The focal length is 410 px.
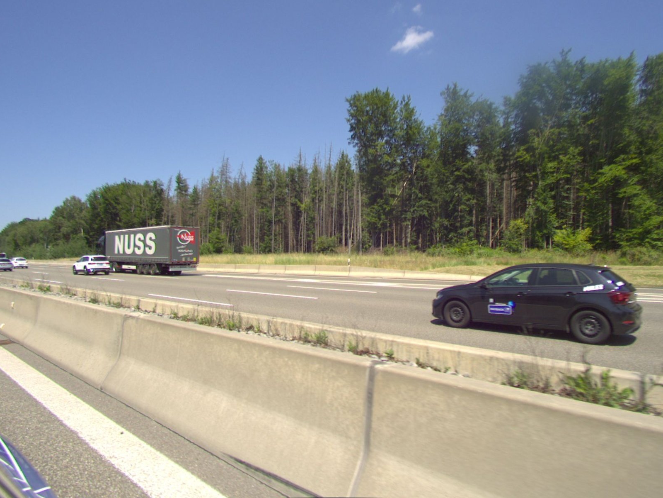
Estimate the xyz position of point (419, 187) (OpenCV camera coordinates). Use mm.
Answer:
(15167, -10247, 70605)

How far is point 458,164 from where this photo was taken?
57340mm

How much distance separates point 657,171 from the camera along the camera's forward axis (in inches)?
1729

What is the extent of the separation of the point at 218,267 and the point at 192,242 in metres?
11.7

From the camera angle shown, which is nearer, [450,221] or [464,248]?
[464,248]

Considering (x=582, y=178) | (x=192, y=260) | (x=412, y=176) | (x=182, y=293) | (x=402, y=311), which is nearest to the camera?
(x=402, y=311)

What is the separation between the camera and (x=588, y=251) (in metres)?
45.3

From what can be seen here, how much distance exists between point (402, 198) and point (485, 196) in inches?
673

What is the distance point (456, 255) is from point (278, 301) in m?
34.8

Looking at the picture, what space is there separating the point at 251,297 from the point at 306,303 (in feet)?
10.9

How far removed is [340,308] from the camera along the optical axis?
1269 cm

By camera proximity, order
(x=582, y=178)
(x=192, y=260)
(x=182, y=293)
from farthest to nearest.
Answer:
(x=582, y=178)
(x=192, y=260)
(x=182, y=293)

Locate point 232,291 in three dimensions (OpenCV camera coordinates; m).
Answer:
(-4.67, 1.95, 19.61)

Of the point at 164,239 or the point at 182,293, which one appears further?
the point at 164,239

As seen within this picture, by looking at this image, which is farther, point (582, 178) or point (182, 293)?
point (582, 178)

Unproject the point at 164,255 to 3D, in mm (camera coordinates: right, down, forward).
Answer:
(-13429, 482, 33460)

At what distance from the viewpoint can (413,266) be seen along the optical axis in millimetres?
35731

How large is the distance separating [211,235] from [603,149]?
1753 inches

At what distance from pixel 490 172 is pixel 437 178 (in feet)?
25.4

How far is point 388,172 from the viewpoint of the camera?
66435 mm

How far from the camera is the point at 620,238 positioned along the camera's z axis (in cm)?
4836

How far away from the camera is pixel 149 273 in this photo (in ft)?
116

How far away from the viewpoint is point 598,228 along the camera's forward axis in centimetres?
4623
